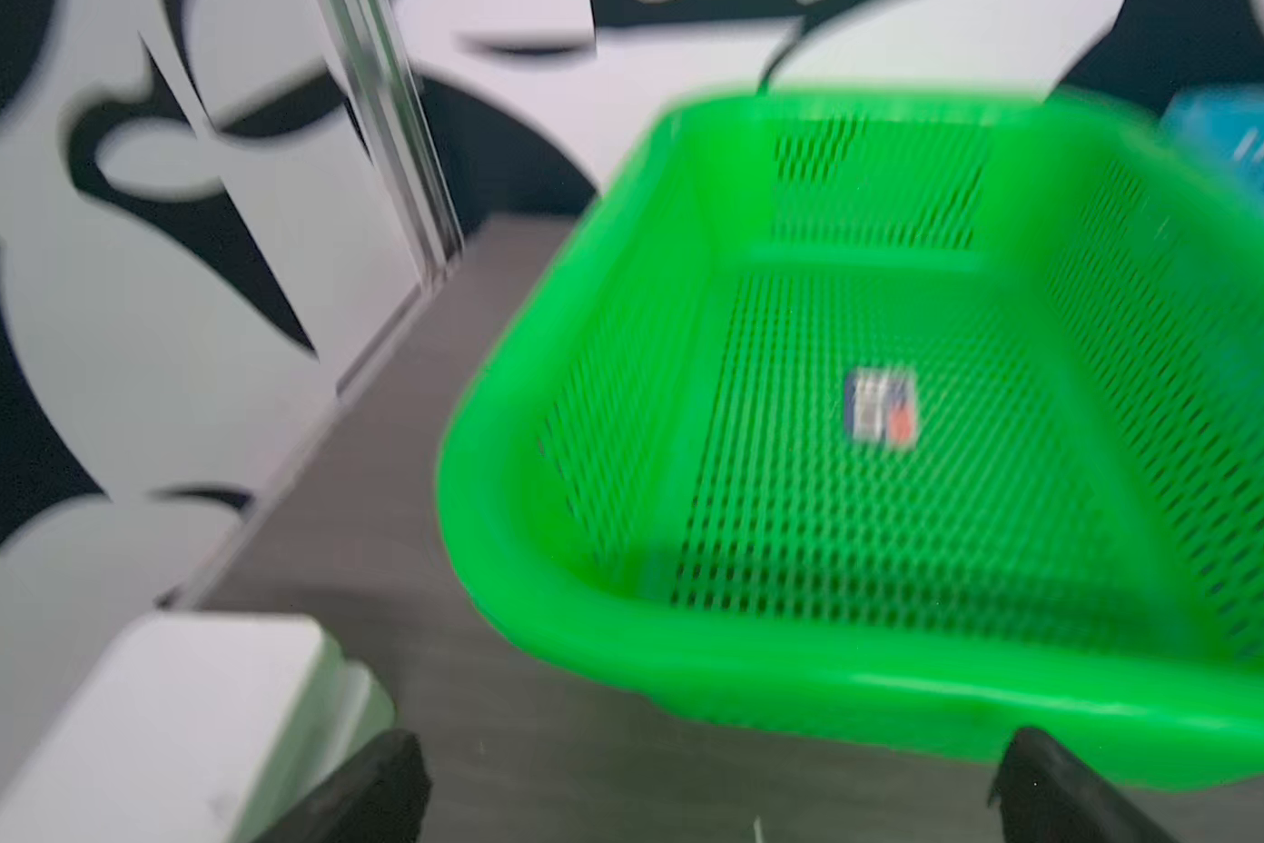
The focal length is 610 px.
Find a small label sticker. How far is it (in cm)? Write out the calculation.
Location: (878, 389)
Edges: (844, 409), (916, 409)
Span in pixels = 916 - 844 = 72 px
Physical span ≈ 3.6 cm
Distance from the camera = focal length × physical span / span in pixels = 610 × 3.6 / 72 = 30.5 cm
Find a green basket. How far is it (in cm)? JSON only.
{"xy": [1199, 548], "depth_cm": 21.5}
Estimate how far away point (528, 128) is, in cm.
45.1
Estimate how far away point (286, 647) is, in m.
0.177
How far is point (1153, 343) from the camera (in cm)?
26.0
